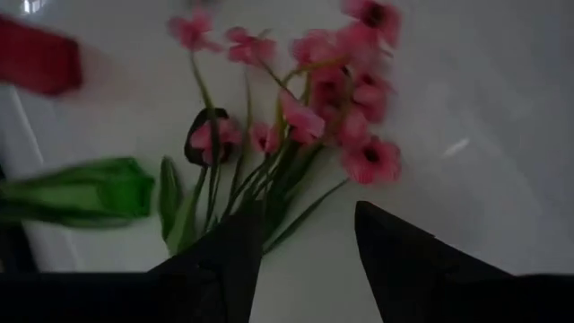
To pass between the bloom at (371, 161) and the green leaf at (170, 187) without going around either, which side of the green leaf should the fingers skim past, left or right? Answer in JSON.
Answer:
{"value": "right"}
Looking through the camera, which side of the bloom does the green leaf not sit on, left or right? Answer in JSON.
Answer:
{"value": "right"}
